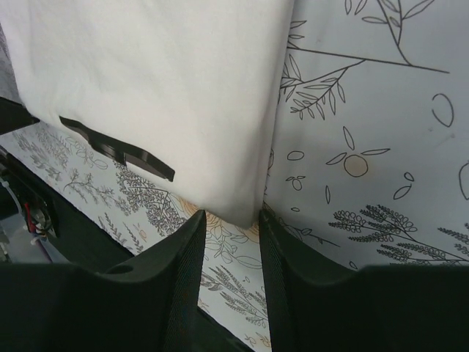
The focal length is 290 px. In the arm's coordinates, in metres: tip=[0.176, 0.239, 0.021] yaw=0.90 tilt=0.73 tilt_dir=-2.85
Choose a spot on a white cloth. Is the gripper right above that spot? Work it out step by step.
White cloth: pixel (174, 78)
Where the gripper would land: (232, 216)
Error right in the image ≈ -0.028 m
Error up in the image ≈ 0.066 m
Image right, in the arm's axes = (cos(yaw), sin(yaw)) = (cos(0.90), sin(0.90)) = (0.622, 0.783)
Image up, in the arm's axes = (-sin(yaw), cos(yaw)) = (-0.783, 0.622)
Move = error right * image right + error up * image up = -0.028 * (0.622, 0.783) + 0.066 * (-0.783, 0.622) = (-0.069, 0.019) m
Goal = tip + move = (0.176, 0.239) + (-0.069, 0.019) = (0.107, 0.258) m
Distance to move = sqrt((-0.069)^2 + 0.019^2) = 0.072 m
Lined up (within 0.02 m)? 0.072 >= 0.02, so no
